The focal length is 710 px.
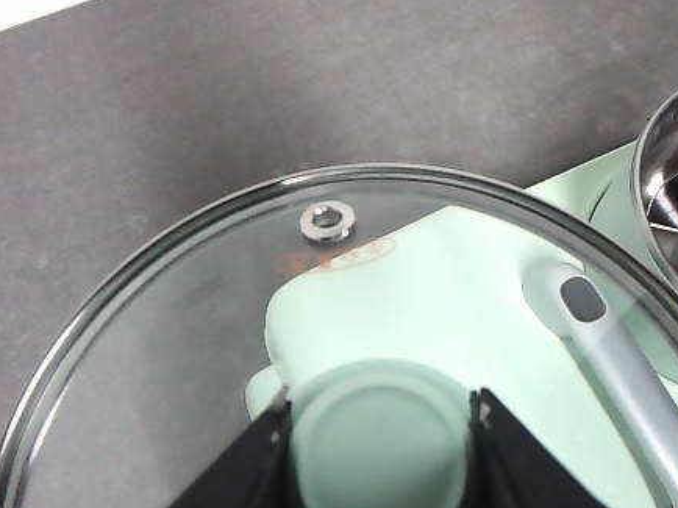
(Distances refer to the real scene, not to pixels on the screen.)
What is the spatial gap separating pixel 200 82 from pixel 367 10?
0.473 feet

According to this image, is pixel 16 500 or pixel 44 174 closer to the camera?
pixel 16 500

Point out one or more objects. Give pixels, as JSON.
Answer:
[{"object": "steamer", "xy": [650, 169]}]

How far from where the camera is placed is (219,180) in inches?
19.98

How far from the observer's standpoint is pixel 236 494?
0.294ft

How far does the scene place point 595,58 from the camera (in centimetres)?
53.8

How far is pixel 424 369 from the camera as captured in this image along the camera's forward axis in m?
0.112

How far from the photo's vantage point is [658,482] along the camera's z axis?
318 millimetres

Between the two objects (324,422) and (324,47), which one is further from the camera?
(324,47)

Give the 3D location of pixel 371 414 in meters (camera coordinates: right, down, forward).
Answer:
(0.005, 0.024, 0.105)

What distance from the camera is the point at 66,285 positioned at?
48.0 cm

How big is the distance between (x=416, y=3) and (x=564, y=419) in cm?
36.1

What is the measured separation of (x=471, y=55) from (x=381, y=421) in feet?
1.584

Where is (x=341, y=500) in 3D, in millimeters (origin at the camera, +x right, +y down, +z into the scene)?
(0, 35, 100)

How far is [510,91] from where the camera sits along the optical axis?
1.735 ft

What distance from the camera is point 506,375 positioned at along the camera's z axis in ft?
1.157

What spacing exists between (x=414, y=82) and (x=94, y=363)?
1.380ft

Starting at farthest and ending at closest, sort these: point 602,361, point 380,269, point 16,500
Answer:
point 602,361 → point 380,269 → point 16,500
